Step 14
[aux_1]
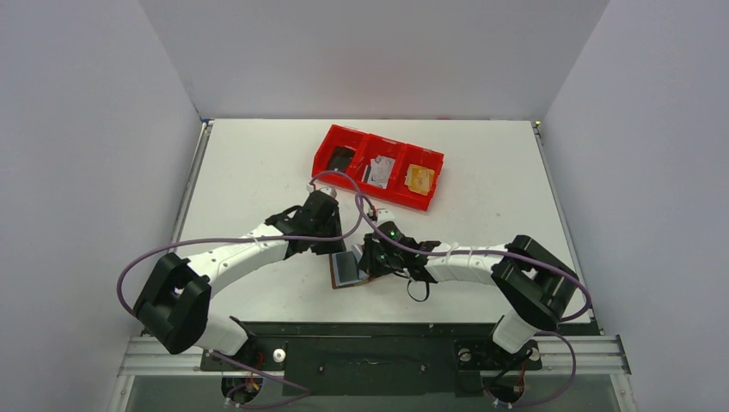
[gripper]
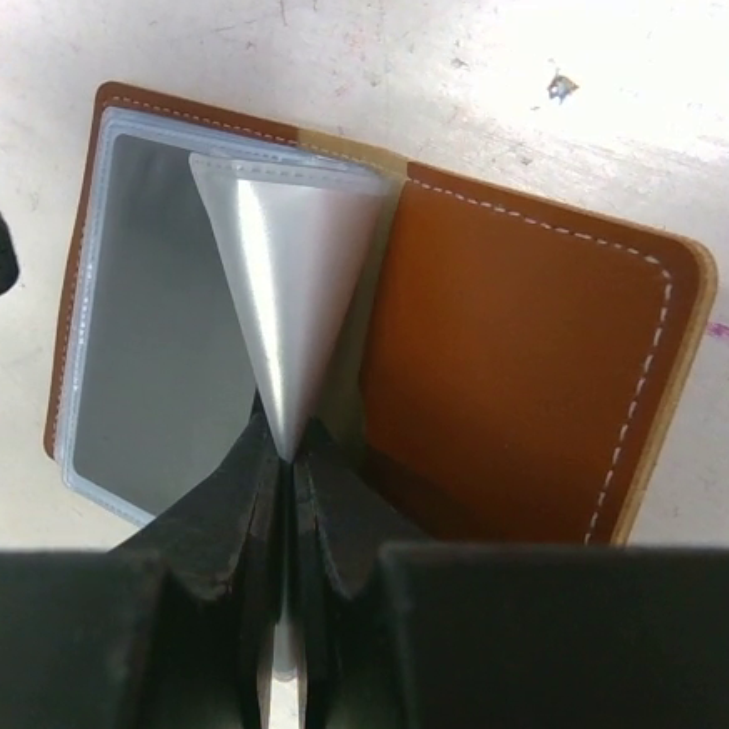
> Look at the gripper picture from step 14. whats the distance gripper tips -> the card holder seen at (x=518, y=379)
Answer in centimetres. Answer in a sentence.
Measured at the fingertips, my distance to the card holder seen at (x=518, y=379) is 5.0 cm.
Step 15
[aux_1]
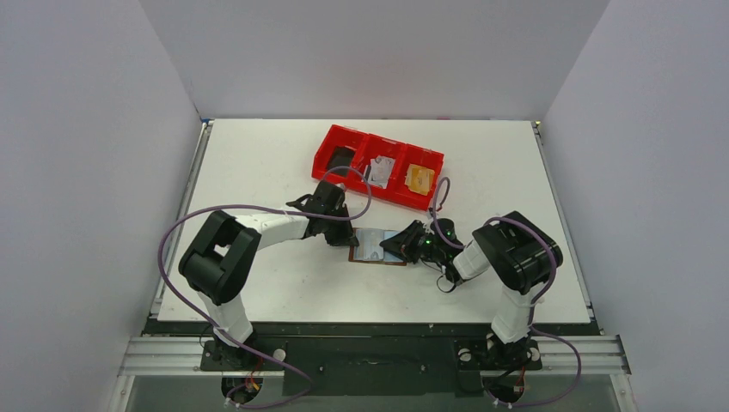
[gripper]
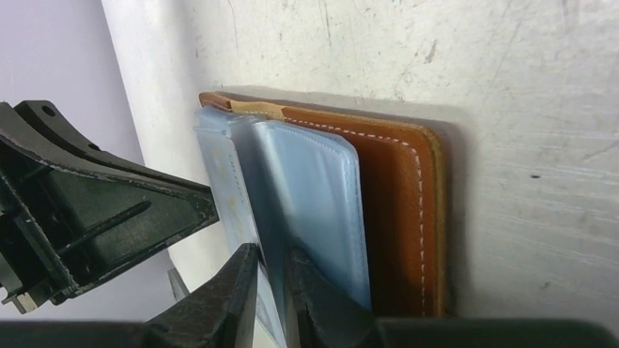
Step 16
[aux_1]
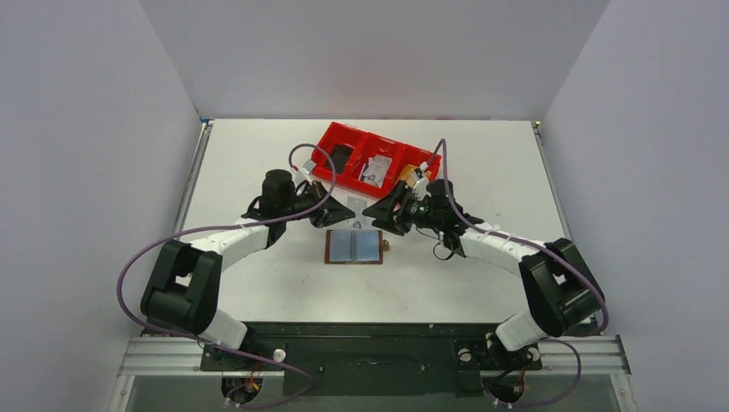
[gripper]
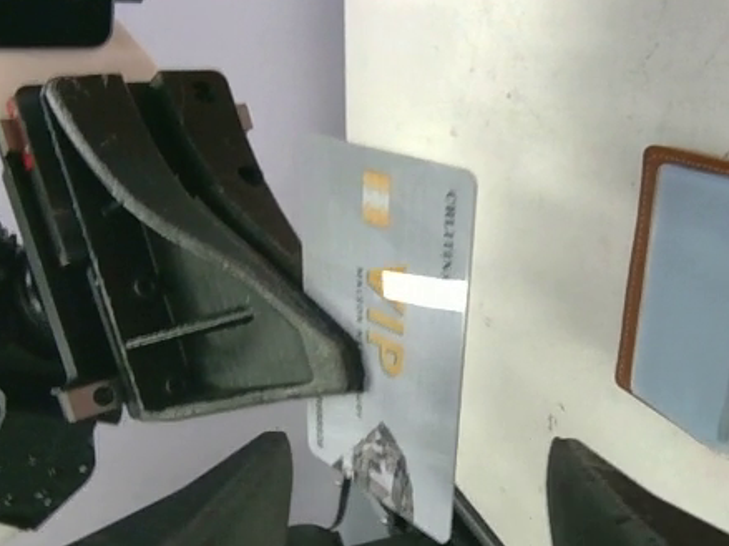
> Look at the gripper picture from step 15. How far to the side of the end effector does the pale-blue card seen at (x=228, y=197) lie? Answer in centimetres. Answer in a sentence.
The left/right gap between the gripper fingers and the pale-blue card seen at (x=228, y=197) measures 1.7 cm left.
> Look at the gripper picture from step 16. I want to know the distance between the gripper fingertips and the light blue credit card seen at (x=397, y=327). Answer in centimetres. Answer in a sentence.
The gap between the jaw tips and the light blue credit card seen at (x=397, y=327) is about 2.6 cm.
